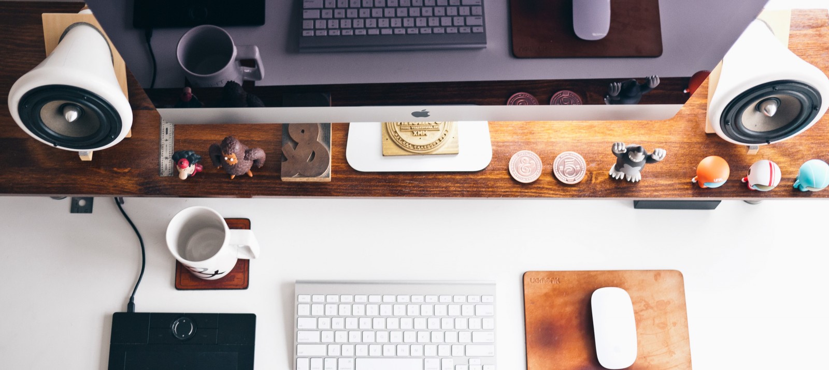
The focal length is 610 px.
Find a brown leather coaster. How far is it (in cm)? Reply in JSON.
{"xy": [223, 282], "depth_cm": 83.2}
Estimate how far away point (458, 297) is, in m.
0.831
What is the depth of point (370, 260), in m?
0.847
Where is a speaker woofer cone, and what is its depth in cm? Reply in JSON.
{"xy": [63, 130], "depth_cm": 69.8}
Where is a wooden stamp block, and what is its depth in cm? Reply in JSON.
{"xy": [419, 138], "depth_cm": 77.5}
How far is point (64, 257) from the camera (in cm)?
83.7
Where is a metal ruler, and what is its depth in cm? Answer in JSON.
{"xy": [166, 148], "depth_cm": 77.0}
